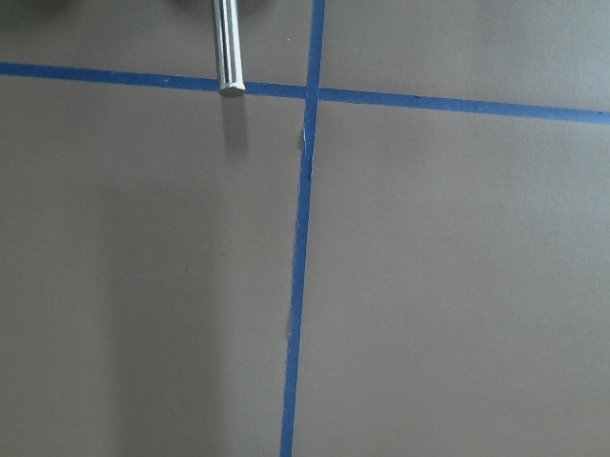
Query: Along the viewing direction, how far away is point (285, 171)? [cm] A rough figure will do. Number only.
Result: 36
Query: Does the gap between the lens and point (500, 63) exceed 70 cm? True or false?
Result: False
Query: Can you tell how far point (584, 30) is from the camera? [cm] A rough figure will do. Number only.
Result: 37
